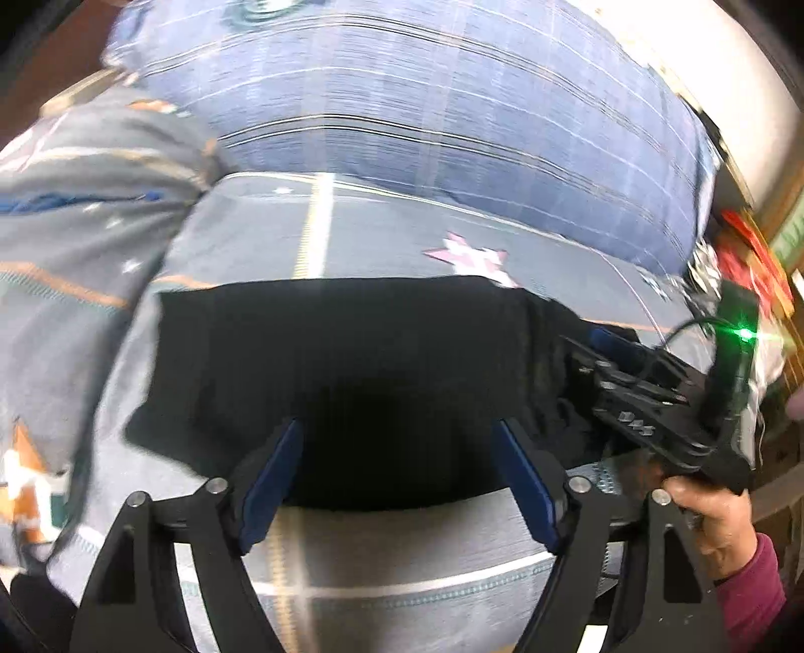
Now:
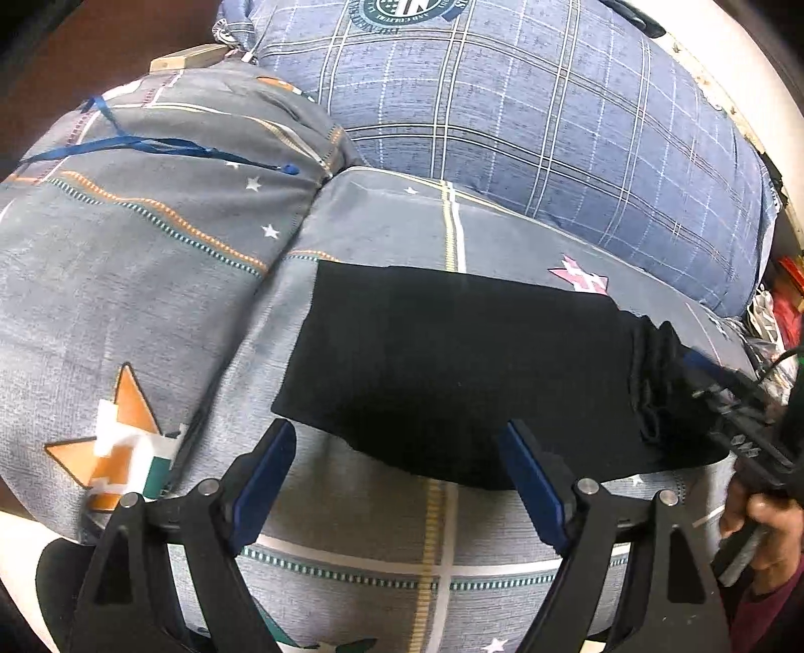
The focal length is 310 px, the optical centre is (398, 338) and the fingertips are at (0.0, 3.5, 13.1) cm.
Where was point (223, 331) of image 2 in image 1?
[89, 373]
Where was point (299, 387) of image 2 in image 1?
[159, 416]
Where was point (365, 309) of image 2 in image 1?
[204, 334]
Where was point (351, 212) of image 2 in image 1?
[217, 226]
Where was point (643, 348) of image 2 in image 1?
[528, 329]
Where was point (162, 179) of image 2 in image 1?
[31, 239]
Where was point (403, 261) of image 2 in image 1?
[254, 273]
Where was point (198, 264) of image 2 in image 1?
[63, 315]
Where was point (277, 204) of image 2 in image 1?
[140, 234]
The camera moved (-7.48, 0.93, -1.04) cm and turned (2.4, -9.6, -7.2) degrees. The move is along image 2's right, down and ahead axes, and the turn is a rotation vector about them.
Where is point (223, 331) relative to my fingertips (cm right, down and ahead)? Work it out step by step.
Same point in image 1: (89, 373)
Lens distortion: too large to triangulate
Depth by eye: about 16.3 cm
Right of the camera: about -10.4 cm
Down from the camera: about -0.4 cm
Offset = (right, down, depth) - fingertips = (-10.4, -0.4, 16.3) - (0.0, 3.5, 13.1) = (-10.4, -3.9, 3.2) cm
Would the fingertips close on that exact spot? no
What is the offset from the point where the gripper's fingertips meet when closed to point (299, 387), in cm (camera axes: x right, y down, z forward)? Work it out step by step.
Same point in image 1: (159, 416)
Lens distortion: too large to triangulate
Depth by eye: about 17.0 cm
Right of the camera: about -5.7 cm
Down from the camera: about 2.8 cm
Offset = (right, down, depth) - fingertips = (-5.7, 2.8, 17.0) - (0.0, 3.5, 13.1) = (-5.7, -0.7, 3.9) cm
Would the fingertips close on that exact spot? no
